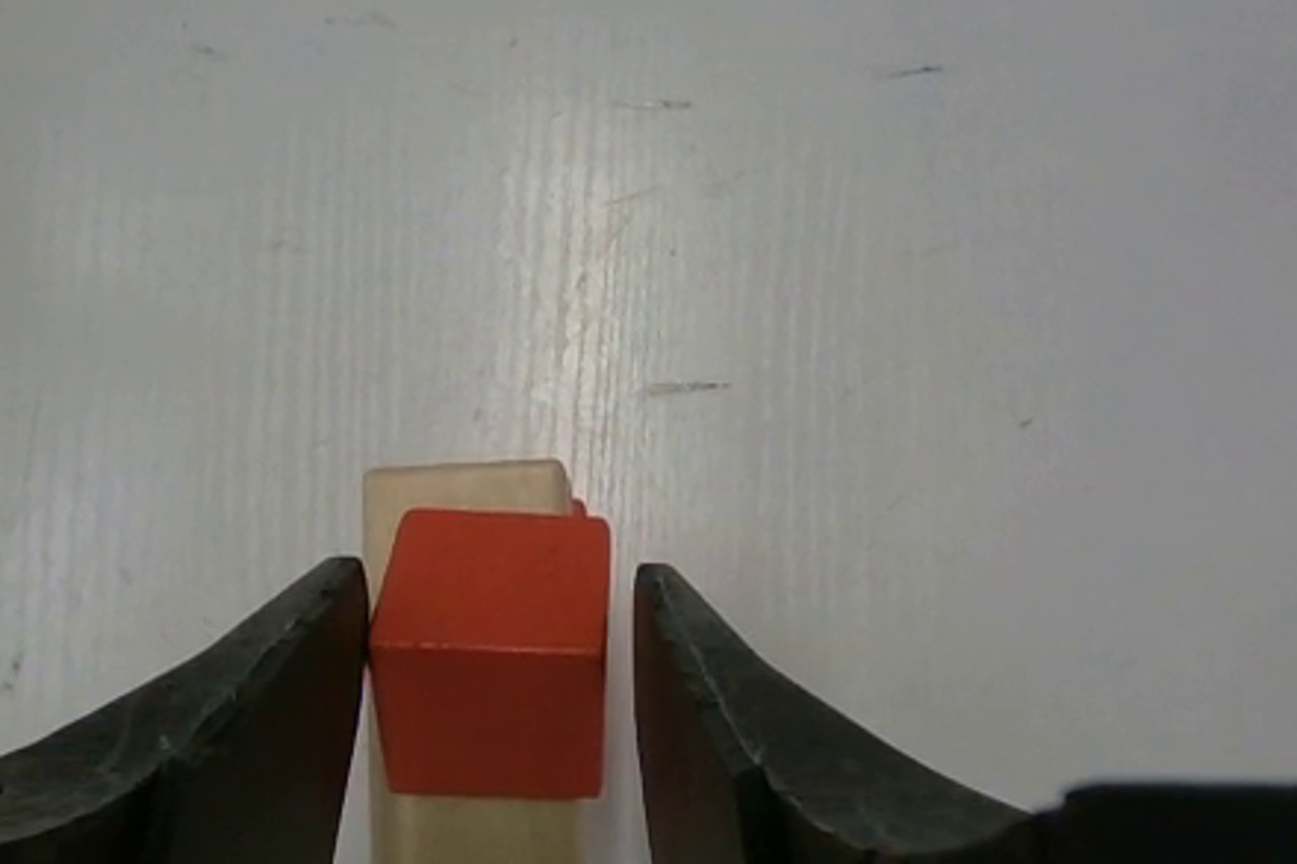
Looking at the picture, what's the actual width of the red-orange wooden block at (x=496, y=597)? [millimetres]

29 millimeters, roughly.

